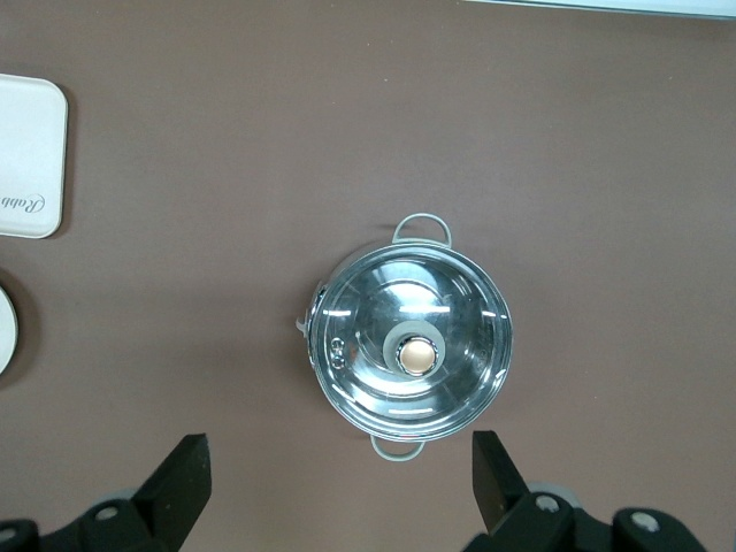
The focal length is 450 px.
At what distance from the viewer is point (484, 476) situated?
13.3 cm

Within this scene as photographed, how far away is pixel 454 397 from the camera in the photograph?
0.566 metres

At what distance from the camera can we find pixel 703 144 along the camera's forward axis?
645 millimetres

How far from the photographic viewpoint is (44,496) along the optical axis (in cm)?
66.3

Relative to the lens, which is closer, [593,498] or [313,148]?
[313,148]

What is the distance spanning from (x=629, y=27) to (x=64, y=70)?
80.0 centimetres

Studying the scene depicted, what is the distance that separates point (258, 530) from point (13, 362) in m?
0.440

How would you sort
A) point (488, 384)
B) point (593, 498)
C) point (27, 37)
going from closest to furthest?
point (488, 384), point (27, 37), point (593, 498)

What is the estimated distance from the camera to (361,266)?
0.538 m

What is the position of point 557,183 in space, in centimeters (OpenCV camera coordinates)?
(27.1, -13.7, 64.5)

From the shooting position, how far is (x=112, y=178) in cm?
62.9

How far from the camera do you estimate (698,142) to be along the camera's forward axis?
0.645m

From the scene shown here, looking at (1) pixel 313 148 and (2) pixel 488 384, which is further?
(1) pixel 313 148

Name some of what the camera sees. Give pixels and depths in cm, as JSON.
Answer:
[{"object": "pot", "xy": [411, 345], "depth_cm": 47.8}]

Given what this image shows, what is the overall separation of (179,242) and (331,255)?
0.720 ft

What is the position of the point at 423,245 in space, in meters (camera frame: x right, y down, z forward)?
(0.062, -0.038, 0.526)

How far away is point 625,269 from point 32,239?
866mm

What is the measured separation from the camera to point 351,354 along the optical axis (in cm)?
59.0
